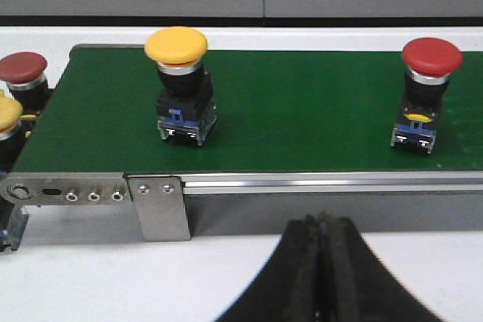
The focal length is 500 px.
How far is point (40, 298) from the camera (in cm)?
33.6
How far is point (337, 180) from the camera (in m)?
0.344
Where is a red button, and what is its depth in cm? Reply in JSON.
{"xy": [429, 56], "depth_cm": 31.8}
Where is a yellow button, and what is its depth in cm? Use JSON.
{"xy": [174, 44], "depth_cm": 30.9}
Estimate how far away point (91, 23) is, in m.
0.594
